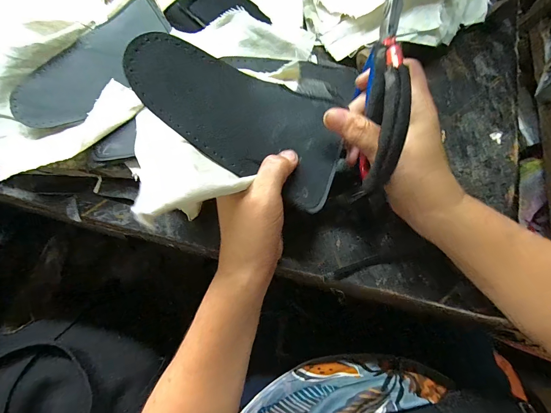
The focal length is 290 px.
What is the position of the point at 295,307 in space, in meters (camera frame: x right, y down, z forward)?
(0.030, 0.155, 0.447)

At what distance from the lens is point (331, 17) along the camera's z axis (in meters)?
0.342

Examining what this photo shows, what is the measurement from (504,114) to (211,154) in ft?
1.027

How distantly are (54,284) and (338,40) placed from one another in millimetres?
1143

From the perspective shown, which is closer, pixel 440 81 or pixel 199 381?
pixel 199 381

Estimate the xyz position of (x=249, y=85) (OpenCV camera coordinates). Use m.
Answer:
(-0.020, -0.095, 0.228)

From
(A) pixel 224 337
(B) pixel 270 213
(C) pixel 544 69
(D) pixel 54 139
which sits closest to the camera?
(B) pixel 270 213

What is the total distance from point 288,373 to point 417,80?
1.137 ft

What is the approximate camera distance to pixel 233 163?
0.212 m

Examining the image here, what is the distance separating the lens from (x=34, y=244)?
1.084 metres

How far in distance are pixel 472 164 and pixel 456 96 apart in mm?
84

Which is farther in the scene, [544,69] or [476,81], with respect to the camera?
[544,69]

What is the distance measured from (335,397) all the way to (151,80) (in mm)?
316

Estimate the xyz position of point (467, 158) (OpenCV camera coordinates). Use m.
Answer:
(0.194, -0.049, 0.294)

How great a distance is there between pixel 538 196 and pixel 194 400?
3.901 ft

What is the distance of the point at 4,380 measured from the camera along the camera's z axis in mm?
368

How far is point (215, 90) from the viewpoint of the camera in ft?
0.696

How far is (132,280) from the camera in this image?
1024 mm

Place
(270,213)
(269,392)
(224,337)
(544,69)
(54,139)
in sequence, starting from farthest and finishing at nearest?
(544,69) > (269,392) > (54,139) > (224,337) > (270,213)

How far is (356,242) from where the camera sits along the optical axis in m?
0.267

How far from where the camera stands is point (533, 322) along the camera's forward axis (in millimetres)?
223

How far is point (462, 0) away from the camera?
1.078 feet
